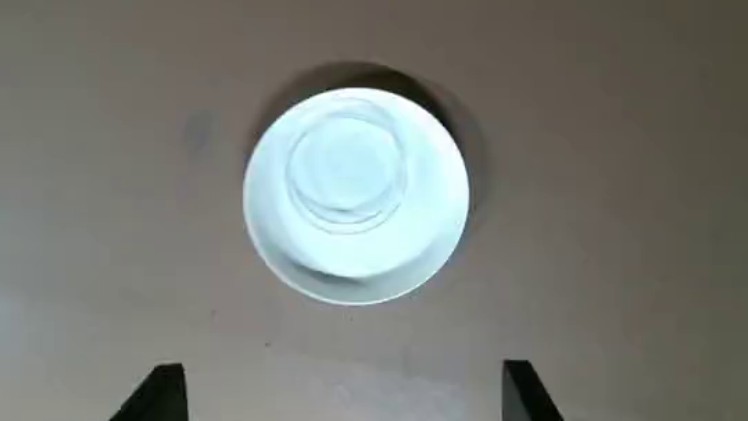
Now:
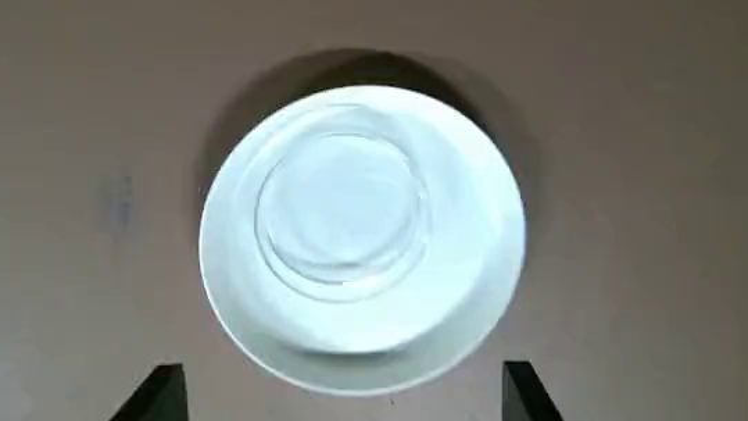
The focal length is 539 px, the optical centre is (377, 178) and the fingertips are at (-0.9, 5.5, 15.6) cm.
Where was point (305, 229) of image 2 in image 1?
[319, 179]
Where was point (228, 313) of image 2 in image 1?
[255, 228]
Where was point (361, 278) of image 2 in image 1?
[350, 221]
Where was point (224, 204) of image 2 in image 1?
[268, 153]
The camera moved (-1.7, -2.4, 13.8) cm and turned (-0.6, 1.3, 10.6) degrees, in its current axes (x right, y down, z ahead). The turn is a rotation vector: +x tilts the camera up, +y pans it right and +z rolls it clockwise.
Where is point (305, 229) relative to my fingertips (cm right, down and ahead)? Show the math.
Same point in image 1: (319, 179)
Lens distortion: small
Corrected for the turn = (319, 179) rotated by (0.6, -1.3, -10.6) degrees = (307, 185)
Shift in y = 185 - 229 = -44 px
Pixels from centre = 185 - 178 = 7 px
Depth = (focal length * move down - pixels from centre * move ahead) / shift = (539 * (-2.4) - 7 * 13.8) / (-44) = (-1293.6 - 96.6) / (-44) = -1390.2 / (-44) = 31.6 cm
Right of the camera = (x - centre x) * depth / focal length = (305 - 377) * 31.6 / 539 = -4.2 cm
Down from the camera = (y - centre y) * depth / focal length = (229 - 178) * 31.6 / 539 = 3.0 cm
From the fingertips = (right, down, depth) - fingertips = (-4.2, 3.0, 31.6) - (-0.9, 5.5, 15.6) = (-3.3, -2.5, 16.0) cm
Between the fingers? no
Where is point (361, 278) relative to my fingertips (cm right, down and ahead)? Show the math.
Same point in image 1: (350, 221)
Lens distortion: small
Corrected for the turn = (350, 221) rotated by (0.6, -1.3, -10.6) degrees = (346, 221)
Shift in y = 221 - 278 = -57 px
Pixels from centre = 221 - 178 = 43 px
Depth = (focal length * move down - pixels from centre * move ahead) / shift = (539 * (-2.4) - 43 * 13.8) / (-57) = (-1293.6 - 593.4) / (-57) = -1887 / (-57) = 33.1 cm
Right of the camera = (x - centre x) * depth / focal length = (361 - 377) * 33.1 / 539 = -1.0 cm
Down from the camera = (y - centre y) * depth / focal length = (278 - 178) * 33.1 / 539 = 6.1 cm
From the fingertips = (right, down, depth) - fingertips = (-1.0, 6.1, 33.1) - (-0.9, 5.5, 15.6) = (-0.1, 0.6, 17.5) cm
Between the fingers? no
